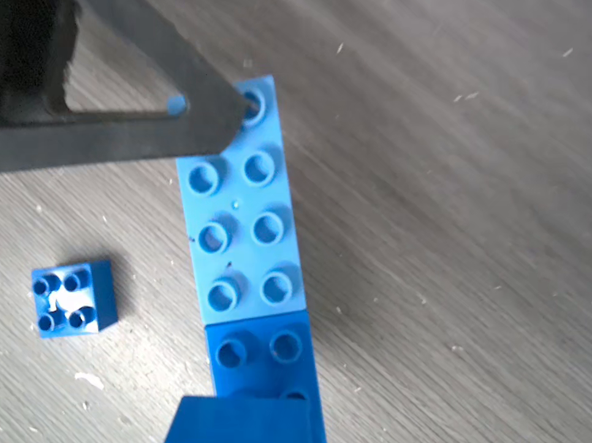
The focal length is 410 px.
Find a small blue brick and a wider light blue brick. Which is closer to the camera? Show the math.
Small blue brick: pixel (71, 289), depth ~ 19.1 cm
Wider light blue brick: pixel (234, 188), depth ~ 11.4 cm
Compare the depths: 11.4 < 19.1
Closer: wider light blue brick
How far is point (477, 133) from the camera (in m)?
0.179
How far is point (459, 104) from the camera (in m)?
0.179
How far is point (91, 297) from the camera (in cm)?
19.2
